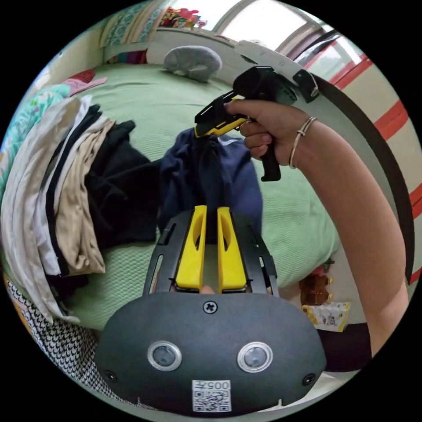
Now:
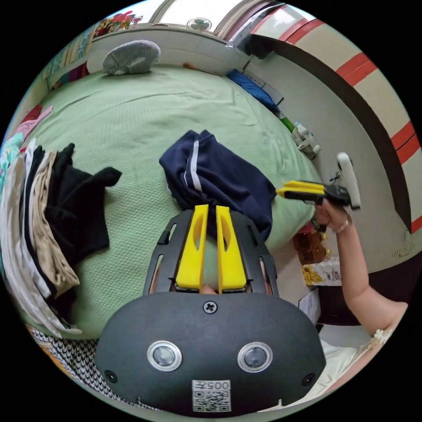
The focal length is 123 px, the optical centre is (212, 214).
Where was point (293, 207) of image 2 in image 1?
[316, 247]
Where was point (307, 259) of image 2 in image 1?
[308, 300]
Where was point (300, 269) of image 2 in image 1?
[299, 308]
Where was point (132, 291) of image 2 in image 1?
hidden
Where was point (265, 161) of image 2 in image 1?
[302, 199]
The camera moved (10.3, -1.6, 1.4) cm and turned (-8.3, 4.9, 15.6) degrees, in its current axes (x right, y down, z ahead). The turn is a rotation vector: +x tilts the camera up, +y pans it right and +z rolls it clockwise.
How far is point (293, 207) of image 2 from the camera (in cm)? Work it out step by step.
Match in image 1: (316, 247)
Lens distortion: too large to triangulate
Estimated depth ~ 48.1 cm
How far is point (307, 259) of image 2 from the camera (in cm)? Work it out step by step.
Match in image 1: (308, 300)
Lens distortion: too large to triangulate
Estimated depth ~ 117.2 cm
